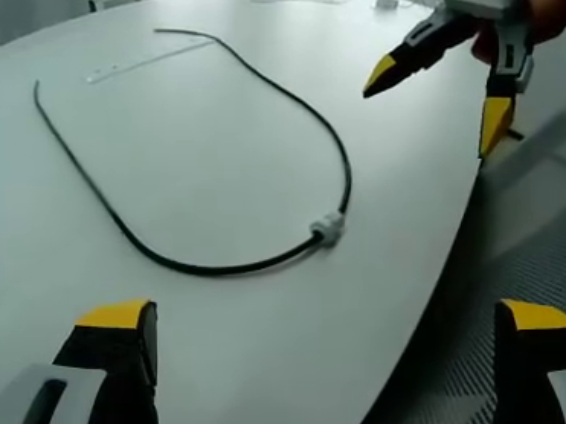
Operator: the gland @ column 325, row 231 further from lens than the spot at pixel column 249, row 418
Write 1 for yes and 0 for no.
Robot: 1
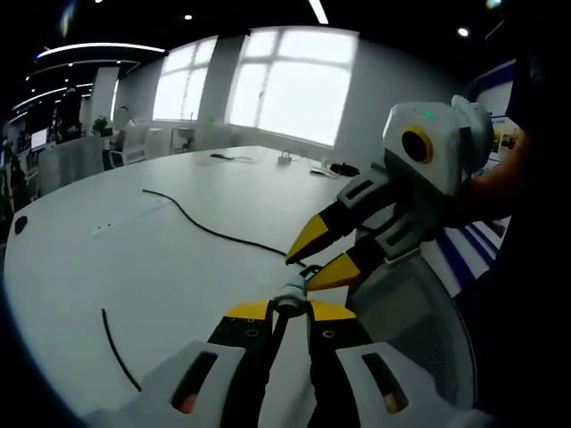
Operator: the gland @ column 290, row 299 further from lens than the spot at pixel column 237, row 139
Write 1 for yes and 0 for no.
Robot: 0
